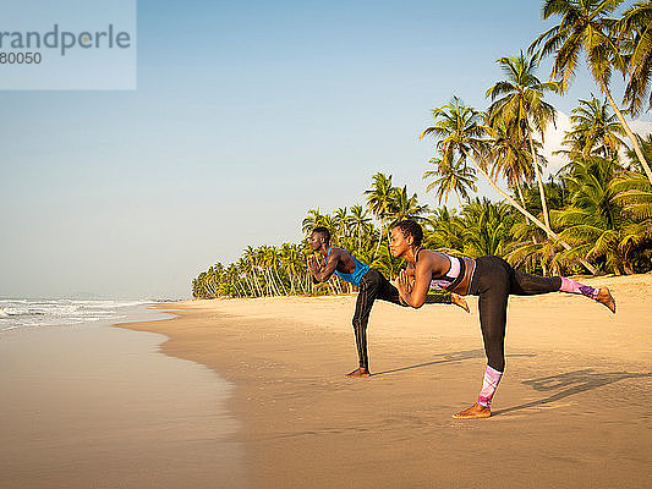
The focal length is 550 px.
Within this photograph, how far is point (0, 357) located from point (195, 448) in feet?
24.3

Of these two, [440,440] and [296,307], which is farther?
[296,307]

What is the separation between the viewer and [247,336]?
43.8 feet

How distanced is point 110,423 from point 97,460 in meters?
1.08

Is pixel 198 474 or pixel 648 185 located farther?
pixel 648 185

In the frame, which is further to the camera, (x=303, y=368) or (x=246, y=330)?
(x=246, y=330)

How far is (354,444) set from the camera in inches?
147

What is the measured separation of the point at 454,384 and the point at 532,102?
108 ft

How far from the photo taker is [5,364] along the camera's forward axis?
8.41 meters

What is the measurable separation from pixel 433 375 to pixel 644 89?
24981 mm

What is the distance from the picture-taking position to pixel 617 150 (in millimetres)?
40766

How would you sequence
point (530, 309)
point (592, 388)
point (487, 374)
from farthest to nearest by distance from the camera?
point (530, 309) → point (592, 388) → point (487, 374)

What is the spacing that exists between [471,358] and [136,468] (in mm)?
5589

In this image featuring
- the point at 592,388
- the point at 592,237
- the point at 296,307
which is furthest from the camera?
the point at 296,307

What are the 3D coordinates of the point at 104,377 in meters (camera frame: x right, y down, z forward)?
(-2.84, 1.70, 7.05)

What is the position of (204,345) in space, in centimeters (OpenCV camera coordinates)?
(-253, 211, 1151)

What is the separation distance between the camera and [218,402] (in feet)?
17.4

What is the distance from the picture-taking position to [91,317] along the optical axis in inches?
1127

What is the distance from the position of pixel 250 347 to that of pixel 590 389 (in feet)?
21.0

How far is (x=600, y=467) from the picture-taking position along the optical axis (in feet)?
10.3

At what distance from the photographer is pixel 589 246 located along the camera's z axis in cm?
2897

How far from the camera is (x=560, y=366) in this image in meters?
7.07

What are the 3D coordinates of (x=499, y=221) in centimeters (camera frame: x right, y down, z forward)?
(1266, -165, 4038)
